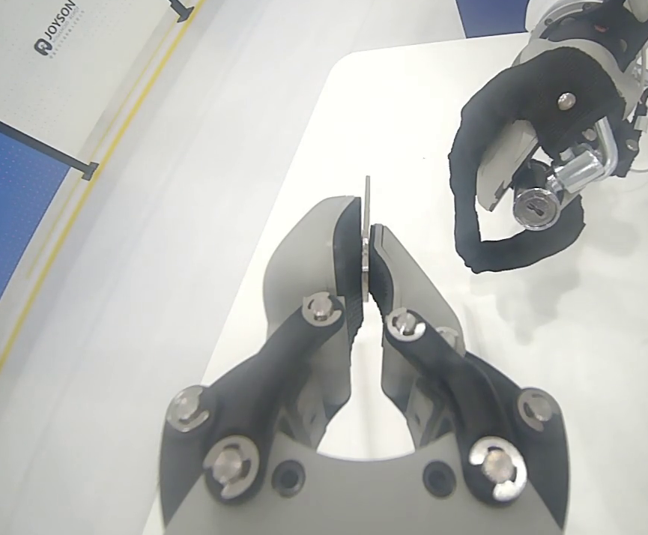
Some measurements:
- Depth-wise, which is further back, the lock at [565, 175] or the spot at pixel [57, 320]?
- the spot at pixel [57, 320]
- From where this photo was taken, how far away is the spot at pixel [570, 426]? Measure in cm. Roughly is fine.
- 34 cm
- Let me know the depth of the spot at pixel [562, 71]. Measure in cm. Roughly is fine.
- 13 cm
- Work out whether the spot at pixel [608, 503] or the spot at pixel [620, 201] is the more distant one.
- the spot at pixel [620, 201]
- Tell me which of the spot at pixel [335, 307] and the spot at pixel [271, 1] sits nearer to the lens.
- the spot at pixel [335, 307]
